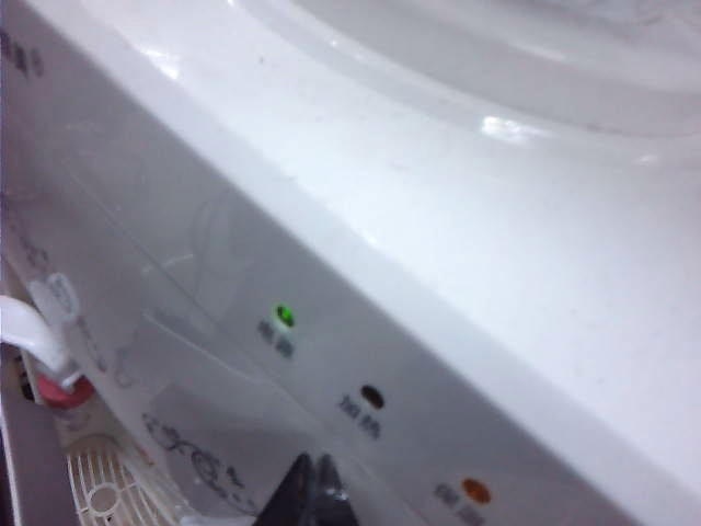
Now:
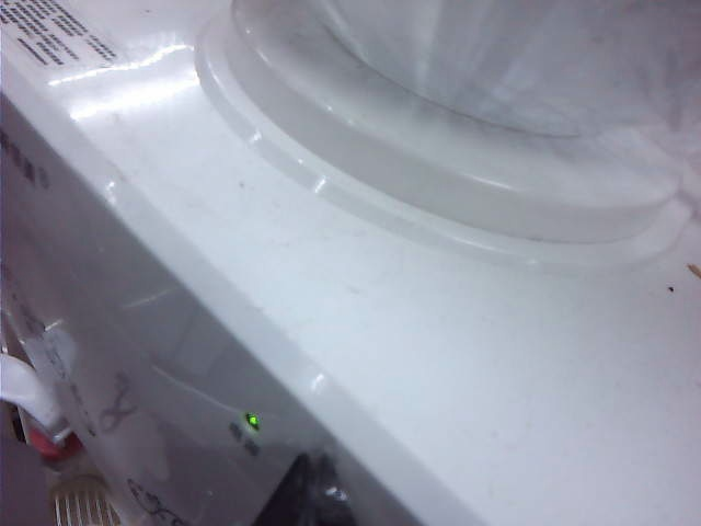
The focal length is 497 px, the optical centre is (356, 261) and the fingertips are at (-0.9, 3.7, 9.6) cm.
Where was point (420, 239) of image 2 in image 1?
[466, 123]
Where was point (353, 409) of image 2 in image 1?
[405, 282]
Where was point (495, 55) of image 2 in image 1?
out of view
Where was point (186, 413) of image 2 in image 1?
[208, 323]
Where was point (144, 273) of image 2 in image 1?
[154, 152]
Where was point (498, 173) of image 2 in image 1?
[554, 46]
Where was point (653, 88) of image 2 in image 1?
out of view
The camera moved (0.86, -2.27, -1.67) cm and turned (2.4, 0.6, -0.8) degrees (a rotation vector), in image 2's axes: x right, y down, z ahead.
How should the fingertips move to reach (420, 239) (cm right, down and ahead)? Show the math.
Match in image 1: (466, 123)
Lens distortion: small
With the camera's turn undone = (466, 123) rotated by (-2.4, -0.6, 0.8) degrees = (461, 147)
Parallax in y = 147 - 239 = -92 px
Pixels from centre = 147 - 261 = -114 px
Depth = (focal length × move down - pixels from centre × move ahead) / parallax = (497 × (-2.27) - (-114) × (-1.67)) / (-92) = (-1128.19 - 190.38) / (-92) = -1318.57 / (-92) = 14.3 cm
Right of the camera = (x - centre x) × depth / focal length = (420 - 356) × 14.3 / 497 = 1.8 cm
Down from the camera = (y - centre y) × depth / focal length = (239 - 261) × 14.3 / 497 = -0.6 cm
From the fingertips = (right, down, depth) - fingertips = (1.8, -0.6, 14.3) - (-0.9, 3.7, 9.6) = (2.7, -4.3, 4.7) cm
Would closing now pinch that exact spot? no
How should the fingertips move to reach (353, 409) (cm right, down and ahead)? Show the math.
Match in image 1: (405, 282)
Lens distortion: small
With the camera's turn undone = (405, 282) rotated by (-2.4, -0.6, 0.8) degrees = (399, 304)
Parallax in y = 304 - 409 = -105 px
Pixels from centre = 304 - 261 = 43 px
Depth = (focal length × move down - pixels from centre × move ahead) / parallax = (497 × (-2.27) - 43 × (-1.67)) / (-105) = (-1128.19 - (-71.81)) / (-105) = -1056.38 / (-105) = 10.1 cm
Right of the camera = (x - centre x) × depth / focal length = (353 - 356) × 10.1 / 497 = -0.1 cm
Down from the camera = (y - centre y) × depth / focal length = (409 - 261) × 10.1 / 497 = 3.0 cm
From the fingertips = (right, down, depth) - fingertips = (-0.1, 3.0, 10.1) - (-0.9, 3.7, 9.6) = (0.8, -0.7, 0.5) cm
Would closing now pinch that exact spot? maybe
